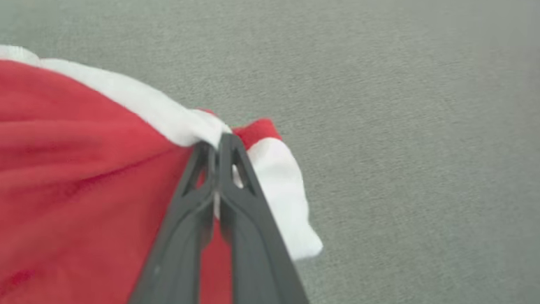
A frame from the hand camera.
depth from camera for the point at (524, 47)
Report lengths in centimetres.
Roughly 41.7 centimetres

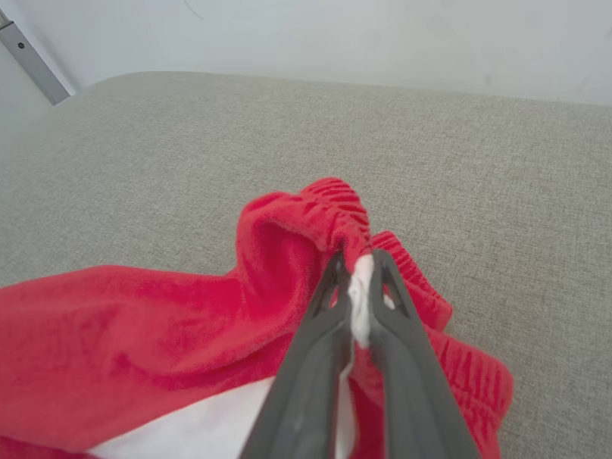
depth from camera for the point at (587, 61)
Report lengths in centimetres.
Roughly 33.7 centimetres

